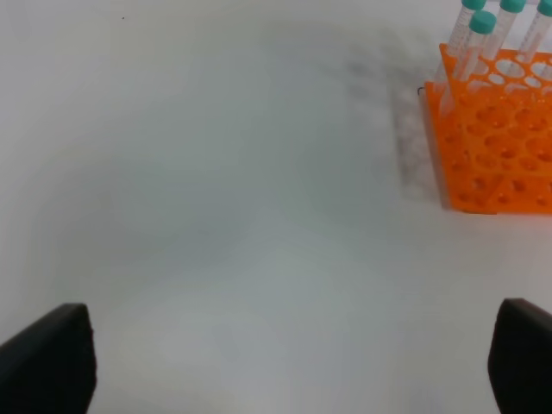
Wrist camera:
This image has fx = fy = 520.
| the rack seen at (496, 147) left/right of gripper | right |
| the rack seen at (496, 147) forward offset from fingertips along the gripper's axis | 34.0 cm |
